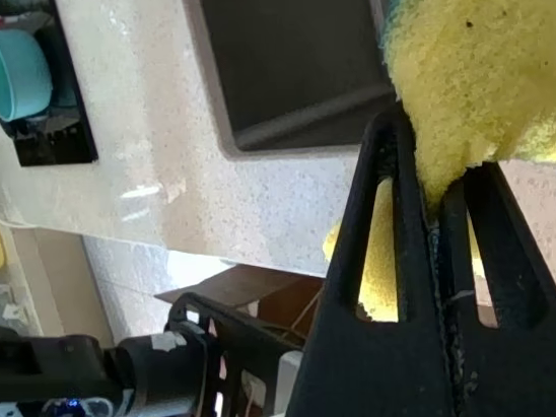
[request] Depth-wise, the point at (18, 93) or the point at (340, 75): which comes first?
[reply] The point at (340, 75)
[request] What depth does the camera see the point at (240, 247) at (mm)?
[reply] 623 millimeters
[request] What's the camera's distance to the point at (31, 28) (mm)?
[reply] 877 millimeters
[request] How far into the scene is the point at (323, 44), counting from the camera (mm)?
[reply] 661 millimeters
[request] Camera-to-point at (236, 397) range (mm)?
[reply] 724 millimeters
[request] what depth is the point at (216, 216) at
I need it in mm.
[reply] 643 millimeters
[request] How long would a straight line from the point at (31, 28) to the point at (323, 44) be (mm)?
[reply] 429 millimeters
